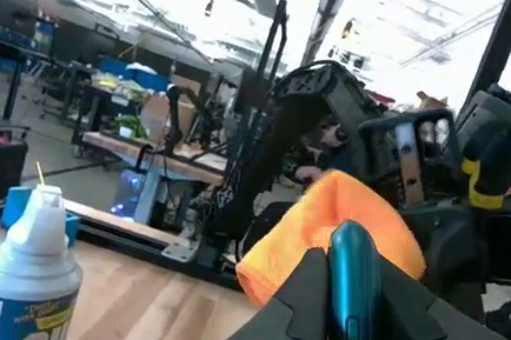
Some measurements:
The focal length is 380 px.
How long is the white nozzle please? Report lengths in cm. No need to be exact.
around 5 centimetres
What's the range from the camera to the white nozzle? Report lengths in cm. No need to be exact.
around 25 centimetres
